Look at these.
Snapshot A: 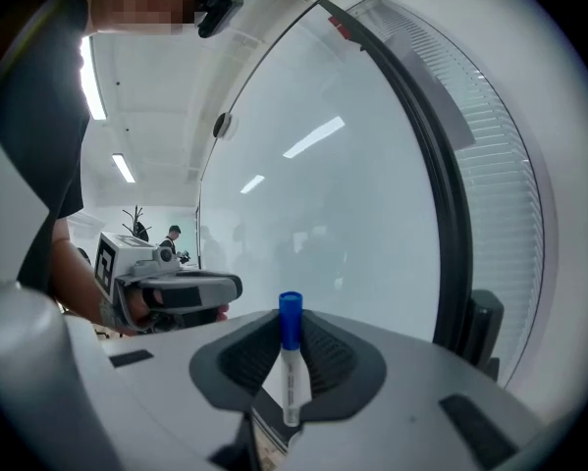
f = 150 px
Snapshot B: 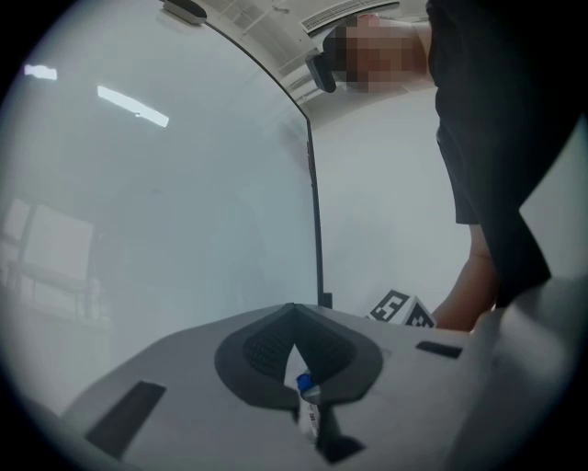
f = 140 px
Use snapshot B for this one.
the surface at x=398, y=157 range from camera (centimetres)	73.0
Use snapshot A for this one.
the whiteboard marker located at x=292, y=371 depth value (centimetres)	8.2
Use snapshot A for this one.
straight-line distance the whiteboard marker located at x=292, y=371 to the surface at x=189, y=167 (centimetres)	478.4
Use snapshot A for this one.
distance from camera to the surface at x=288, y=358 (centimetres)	8.3
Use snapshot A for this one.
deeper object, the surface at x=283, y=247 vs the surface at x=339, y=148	surface at x=283, y=247
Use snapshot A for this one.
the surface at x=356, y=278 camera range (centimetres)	12.5
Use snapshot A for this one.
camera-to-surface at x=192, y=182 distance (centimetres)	401.9
